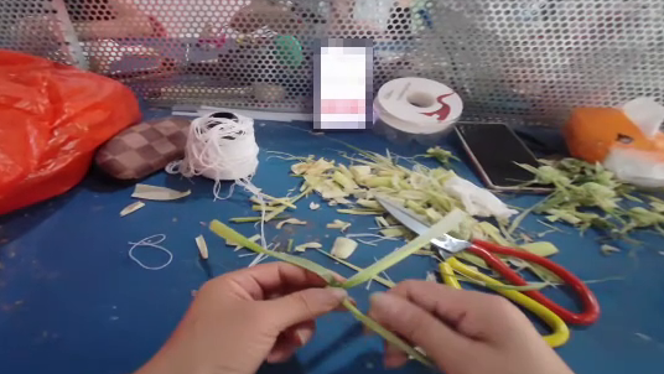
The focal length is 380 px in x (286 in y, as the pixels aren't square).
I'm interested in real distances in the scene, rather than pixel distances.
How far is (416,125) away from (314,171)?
0.169 metres

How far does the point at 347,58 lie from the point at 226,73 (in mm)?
214

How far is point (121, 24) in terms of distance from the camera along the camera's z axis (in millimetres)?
923

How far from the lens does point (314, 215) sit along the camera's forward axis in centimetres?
40.9

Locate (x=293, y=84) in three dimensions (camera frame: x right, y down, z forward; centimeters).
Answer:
(-6.4, -22.5, 61.7)

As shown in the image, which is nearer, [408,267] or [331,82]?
[408,267]

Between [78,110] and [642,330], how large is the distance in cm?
53.0

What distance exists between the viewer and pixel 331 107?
557mm

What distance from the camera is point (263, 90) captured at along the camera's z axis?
2.004 feet

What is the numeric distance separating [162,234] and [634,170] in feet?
1.706

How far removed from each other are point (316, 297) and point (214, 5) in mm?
1106

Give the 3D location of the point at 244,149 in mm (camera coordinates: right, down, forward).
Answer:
(-98, -55, 416)

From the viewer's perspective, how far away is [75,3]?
0.882 m

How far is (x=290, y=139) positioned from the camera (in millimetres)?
543

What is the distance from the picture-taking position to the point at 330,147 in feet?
1.741

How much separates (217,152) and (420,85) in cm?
32.7

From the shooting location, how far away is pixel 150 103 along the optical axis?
1.975 feet

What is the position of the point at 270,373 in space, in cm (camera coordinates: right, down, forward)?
(-4.4, 16.6, 27.0)

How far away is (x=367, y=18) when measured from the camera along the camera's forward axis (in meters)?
1.032
